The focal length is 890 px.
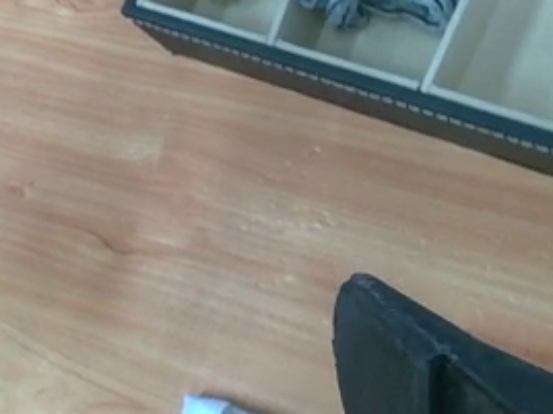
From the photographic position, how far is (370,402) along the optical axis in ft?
0.418

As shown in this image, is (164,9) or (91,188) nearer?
(164,9)

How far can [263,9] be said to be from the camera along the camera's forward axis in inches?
14.55

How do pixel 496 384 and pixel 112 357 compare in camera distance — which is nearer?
pixel 496 384

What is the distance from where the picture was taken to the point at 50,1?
1.366ft

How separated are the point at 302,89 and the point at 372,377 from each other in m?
0.252

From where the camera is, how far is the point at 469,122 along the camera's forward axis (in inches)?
12.21

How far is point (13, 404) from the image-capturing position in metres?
0.388

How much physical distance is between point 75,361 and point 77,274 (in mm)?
38

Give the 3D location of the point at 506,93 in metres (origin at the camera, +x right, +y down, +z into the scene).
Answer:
(0.084, -0.043, 0.349)

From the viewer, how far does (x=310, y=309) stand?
14.20 inches

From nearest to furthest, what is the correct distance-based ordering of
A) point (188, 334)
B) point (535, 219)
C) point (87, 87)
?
point (535, 219) < point (188, 334) < point (87, 87)

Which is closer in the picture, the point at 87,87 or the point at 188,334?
the point at 188,334

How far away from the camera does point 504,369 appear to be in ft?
0.335

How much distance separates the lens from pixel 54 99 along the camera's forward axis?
407mm

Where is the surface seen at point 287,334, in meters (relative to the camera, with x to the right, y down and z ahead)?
(0.003, 0.051, 0.361)

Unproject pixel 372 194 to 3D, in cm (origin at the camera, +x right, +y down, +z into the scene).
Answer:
(3.6, -0.5, 36.2)

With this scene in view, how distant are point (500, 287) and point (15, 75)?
23.8cm

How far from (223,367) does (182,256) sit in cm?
5.0

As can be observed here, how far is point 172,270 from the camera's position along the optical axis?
37.8 cm

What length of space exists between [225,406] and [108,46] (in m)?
0.172

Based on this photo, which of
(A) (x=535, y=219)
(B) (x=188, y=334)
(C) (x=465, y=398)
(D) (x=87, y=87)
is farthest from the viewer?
(D) (x=87, y=87)

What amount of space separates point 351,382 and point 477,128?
7.42 inches
